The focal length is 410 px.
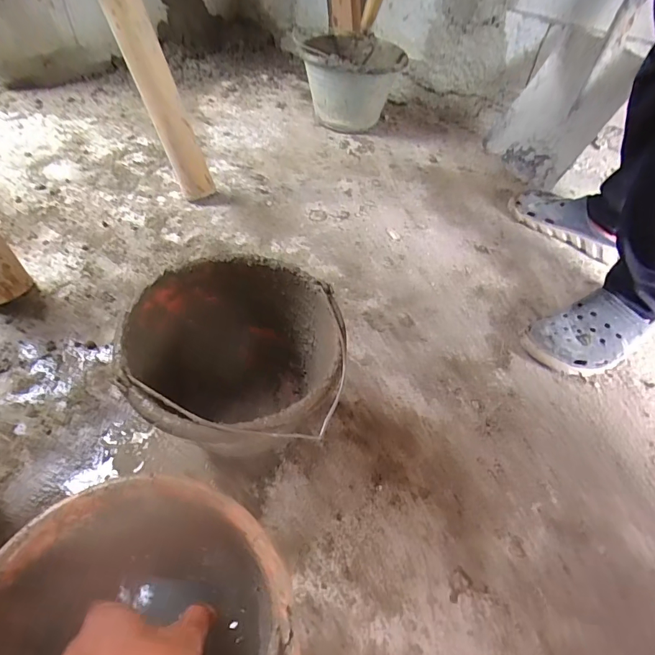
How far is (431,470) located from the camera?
0.518 metres

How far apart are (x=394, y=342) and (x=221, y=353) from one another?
0.260 meters

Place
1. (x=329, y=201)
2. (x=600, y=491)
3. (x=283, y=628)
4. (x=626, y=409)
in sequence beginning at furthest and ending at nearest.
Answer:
(x=329, y=201) → (x=626, y=409) → (x=600, y=491) → (x=283, y=628)

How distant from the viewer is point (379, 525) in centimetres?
47.5

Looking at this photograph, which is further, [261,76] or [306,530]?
[261,76]

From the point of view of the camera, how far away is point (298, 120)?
44.79 inches

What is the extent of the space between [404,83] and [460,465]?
3.370 feet

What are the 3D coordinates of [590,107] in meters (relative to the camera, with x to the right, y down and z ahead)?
(0.544, -0.456, 0.857)

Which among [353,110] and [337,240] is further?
[353,110]

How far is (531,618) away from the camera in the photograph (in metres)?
0.425

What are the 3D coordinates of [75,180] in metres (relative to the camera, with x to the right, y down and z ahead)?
(-0.540, -0.315, 0.887)

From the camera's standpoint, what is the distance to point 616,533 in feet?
1.576

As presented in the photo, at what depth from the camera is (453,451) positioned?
0.537m

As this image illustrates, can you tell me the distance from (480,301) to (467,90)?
659 millimetres

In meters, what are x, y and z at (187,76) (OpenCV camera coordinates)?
(-0.442, -0.794, 1.306)

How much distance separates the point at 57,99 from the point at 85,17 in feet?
0.772

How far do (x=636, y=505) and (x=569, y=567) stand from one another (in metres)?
0.125

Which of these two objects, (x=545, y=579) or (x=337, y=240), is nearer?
(x=545, y=579)

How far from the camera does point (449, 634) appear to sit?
16.32 inches

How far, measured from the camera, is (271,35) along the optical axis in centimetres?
144.9

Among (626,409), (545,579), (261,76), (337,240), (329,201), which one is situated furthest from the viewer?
(261,76)

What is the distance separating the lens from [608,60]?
0.791m

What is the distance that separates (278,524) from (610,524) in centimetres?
38.8
